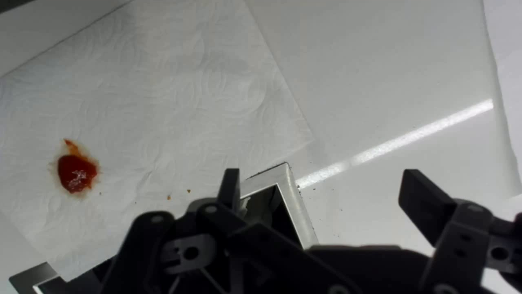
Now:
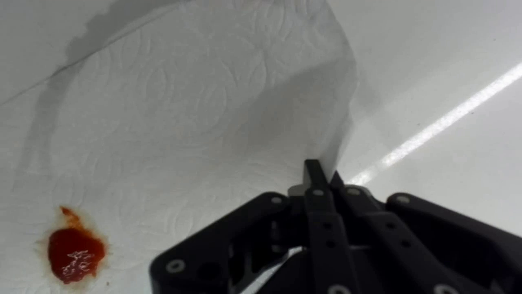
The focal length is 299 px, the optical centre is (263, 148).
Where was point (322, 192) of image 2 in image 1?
on the gripper
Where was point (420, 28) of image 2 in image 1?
[393, 63]
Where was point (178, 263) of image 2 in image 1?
on the gripper
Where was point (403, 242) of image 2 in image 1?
on the gripper
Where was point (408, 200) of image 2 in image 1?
on the gripper
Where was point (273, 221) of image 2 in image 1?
on the gripper
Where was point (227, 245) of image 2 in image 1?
on the gripper
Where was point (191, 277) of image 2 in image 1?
on the gripper
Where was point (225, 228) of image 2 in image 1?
on the gripper
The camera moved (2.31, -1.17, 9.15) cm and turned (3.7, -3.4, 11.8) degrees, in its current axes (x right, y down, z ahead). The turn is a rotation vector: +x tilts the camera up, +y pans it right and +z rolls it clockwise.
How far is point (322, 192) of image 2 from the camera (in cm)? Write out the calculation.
Same point in image 1: it moves with the camera, so can't triangulate
Depth ≈ 12.7 cm
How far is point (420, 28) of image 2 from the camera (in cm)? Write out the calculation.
Same point in image 1: (393, 63)
Lens distortion: small
Without the rotation = (393, 63) rotated by (-3.7, 3.4, -11.8) degrees = (393, 55)
Shift in x = 393 - 420 = -27 px
Pixels from centre = 393 - 263 = 130 px
Depth = (focal length * move right - pixels from centre * move ahead) / shift = (299 * 2.31 - 130 * 9.15) / (-27) = (690.69 - 1189.5) / (-27) = -498.81 / (-27) = 18.5 cm
